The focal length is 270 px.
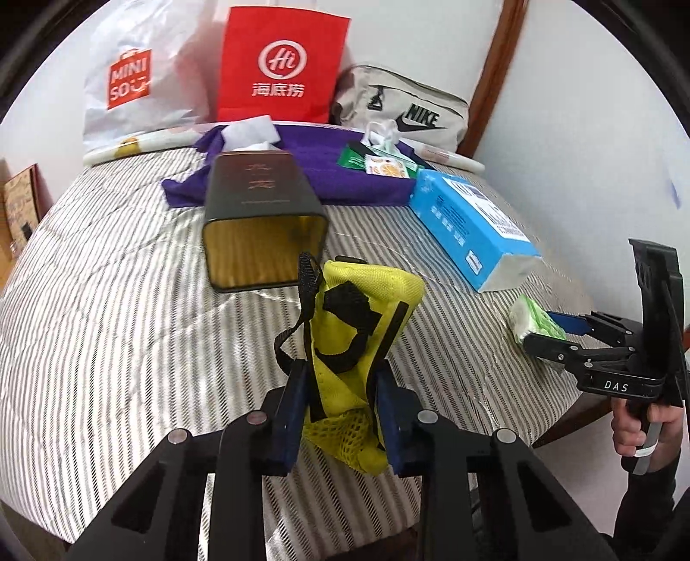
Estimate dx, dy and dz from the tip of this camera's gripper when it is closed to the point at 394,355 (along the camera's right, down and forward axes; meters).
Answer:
(0.037, 0.004, 0.046)

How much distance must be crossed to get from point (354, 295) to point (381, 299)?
0.036 ft

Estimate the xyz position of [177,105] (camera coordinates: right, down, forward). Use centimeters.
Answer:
(-27.3, -32.5, 28.8)

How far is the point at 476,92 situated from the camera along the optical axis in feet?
1.824

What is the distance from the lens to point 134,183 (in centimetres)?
25.0

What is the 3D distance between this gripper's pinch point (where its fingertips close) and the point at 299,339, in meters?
0.047

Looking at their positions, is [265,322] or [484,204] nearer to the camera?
[265,322]

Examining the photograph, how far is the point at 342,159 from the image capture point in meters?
0.358

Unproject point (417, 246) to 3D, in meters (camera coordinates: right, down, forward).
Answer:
(0.083, -0.057, 0.272)

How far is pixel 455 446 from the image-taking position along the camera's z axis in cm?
6.1

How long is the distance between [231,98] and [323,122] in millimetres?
195

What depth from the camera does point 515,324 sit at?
20.1 cm

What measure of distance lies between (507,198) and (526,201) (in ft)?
0.225

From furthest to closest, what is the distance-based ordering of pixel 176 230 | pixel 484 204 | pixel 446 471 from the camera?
1. pixel 484 204
2. pixel 176 230
3. pixel 446 471

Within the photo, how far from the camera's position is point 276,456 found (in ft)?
0.208

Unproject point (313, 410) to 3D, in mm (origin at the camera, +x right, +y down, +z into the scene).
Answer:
(-12, 48, 107)

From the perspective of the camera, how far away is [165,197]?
221mm

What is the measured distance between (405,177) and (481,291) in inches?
8.18

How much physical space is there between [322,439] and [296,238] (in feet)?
0.386

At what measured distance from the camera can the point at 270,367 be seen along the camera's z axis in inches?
5.97

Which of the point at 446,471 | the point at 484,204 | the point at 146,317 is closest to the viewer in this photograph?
the point at 446,471

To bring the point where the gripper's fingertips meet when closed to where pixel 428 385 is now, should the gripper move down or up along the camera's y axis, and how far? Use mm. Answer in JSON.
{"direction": "down", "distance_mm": 23}

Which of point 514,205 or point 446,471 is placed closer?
point 446,471

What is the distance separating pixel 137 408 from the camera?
11.1 centimetres

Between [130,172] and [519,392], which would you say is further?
[130,172]

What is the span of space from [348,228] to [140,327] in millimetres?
210

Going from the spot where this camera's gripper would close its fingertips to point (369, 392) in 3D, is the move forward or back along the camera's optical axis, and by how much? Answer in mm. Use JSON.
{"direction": "back", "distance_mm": 28}
